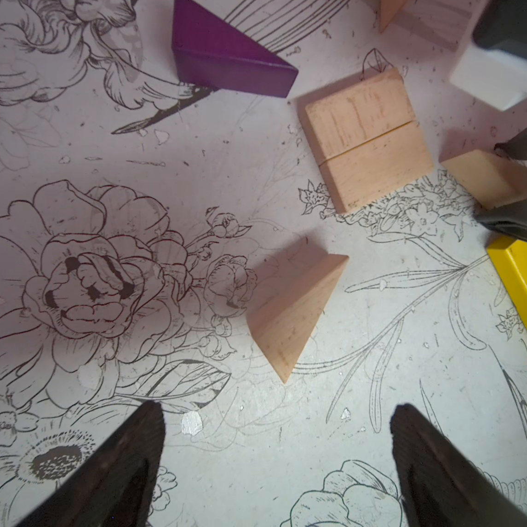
Relative to my fingers, the yellow bar located at (526, 265) is on my right.
Only counting the approach direction, the yellow bar located at (526, 265) is forward of the fingertip plane by 10 cm.
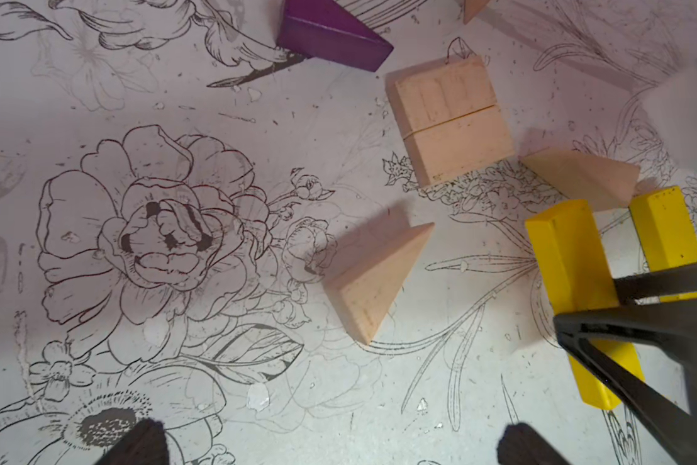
Relative to my fingers, the yellow bar located at (564, 233) is on my right.
Only counting the approach direction, the yellow bar located at (564, 233) is forward of the fingertip plane by 11 cm.
